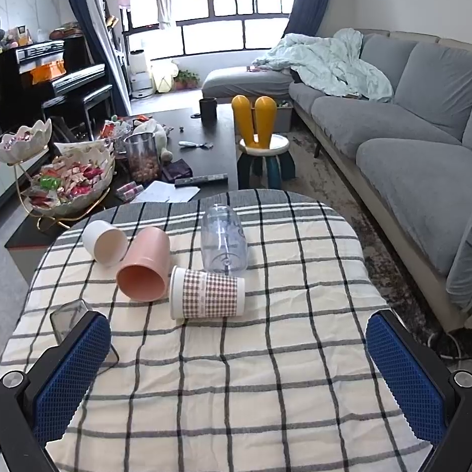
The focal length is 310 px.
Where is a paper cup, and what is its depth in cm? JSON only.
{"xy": [209, 295], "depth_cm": 37.5}
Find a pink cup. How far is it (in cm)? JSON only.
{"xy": [143, 273], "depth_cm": 43.4}
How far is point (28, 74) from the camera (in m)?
1.86
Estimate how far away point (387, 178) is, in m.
0.95
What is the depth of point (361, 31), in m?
2.39
